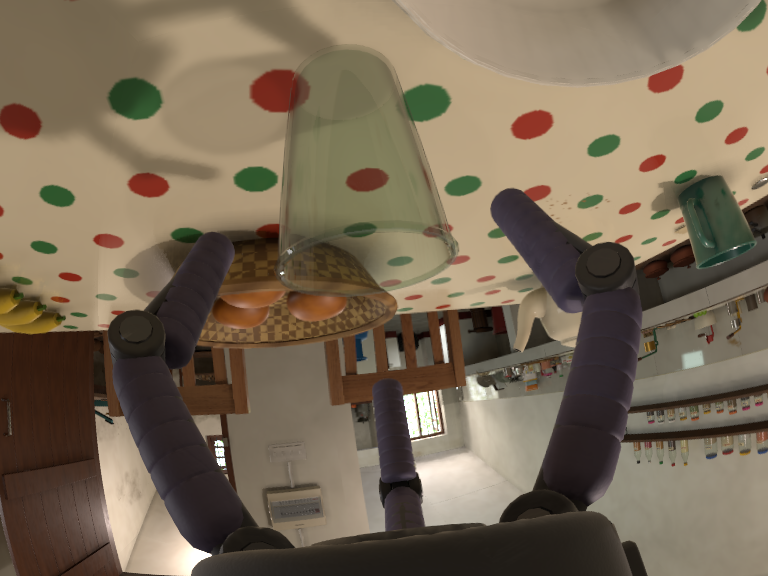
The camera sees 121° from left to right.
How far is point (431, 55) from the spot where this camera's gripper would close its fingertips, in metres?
0.118

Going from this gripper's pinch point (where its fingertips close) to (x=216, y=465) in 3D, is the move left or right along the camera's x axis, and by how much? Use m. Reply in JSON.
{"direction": "left", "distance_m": 0.027}

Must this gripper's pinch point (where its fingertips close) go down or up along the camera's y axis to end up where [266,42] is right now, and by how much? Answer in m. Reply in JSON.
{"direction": "up", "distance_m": 0.109}

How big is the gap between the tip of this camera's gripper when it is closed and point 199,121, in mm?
136

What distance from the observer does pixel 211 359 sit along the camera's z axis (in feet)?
16.223

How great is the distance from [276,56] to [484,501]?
4.990 metres

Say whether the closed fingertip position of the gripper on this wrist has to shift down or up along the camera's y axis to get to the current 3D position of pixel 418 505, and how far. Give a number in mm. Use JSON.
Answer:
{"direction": "down", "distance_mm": 77}

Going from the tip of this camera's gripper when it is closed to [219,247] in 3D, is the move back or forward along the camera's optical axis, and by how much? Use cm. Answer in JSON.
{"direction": "back", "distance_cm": 2.7}

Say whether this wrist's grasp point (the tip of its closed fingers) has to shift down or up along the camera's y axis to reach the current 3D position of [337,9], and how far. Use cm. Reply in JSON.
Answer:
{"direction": "up", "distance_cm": 11.7}

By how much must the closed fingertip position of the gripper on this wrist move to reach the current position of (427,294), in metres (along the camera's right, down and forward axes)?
(0.074, 0.009, 0.449)

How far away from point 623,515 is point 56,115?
13.600ft

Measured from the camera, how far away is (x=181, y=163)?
192mm

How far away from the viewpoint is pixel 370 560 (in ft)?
0.099

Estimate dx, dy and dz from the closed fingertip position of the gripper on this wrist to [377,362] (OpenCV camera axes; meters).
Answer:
(-0.014, 0.207, 0.879)

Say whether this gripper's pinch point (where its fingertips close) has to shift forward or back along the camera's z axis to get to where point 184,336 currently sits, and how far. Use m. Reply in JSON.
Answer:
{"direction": "back", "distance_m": 0.055}

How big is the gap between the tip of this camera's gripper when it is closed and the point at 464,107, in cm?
13.1

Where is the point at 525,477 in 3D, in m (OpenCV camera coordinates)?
(1.839, 2.463, 4.048)

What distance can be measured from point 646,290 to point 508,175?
2.802 meters

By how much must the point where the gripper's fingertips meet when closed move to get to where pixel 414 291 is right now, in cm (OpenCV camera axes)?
(5.1, 0.3, 42.1)

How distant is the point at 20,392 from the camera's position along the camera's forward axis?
1017mm
